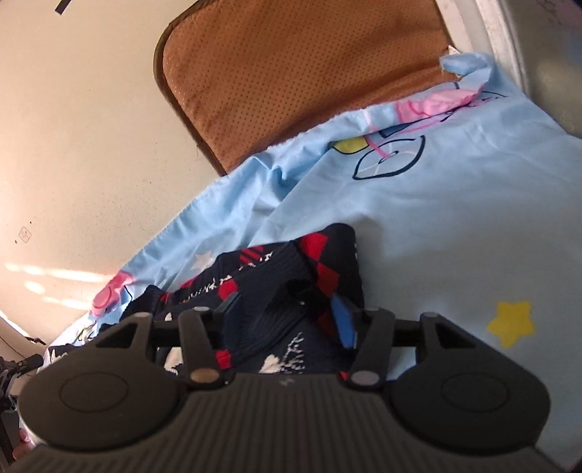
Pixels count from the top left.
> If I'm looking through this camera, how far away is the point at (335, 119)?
26.3cm.
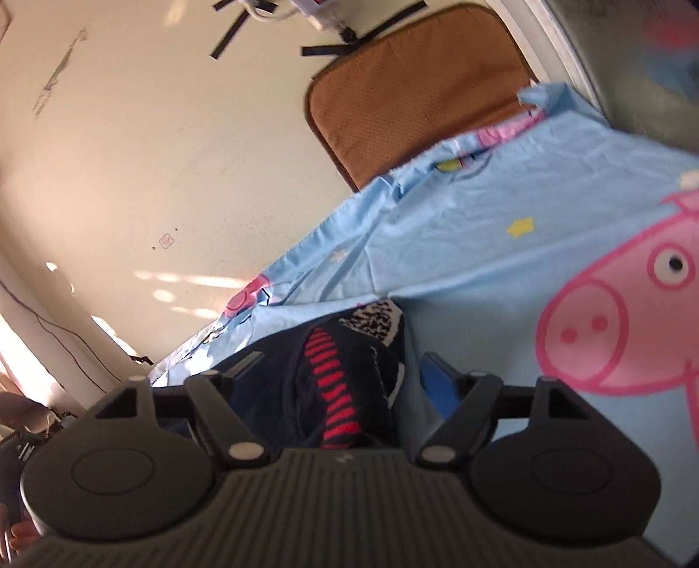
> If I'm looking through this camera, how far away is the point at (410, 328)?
27.3cm.
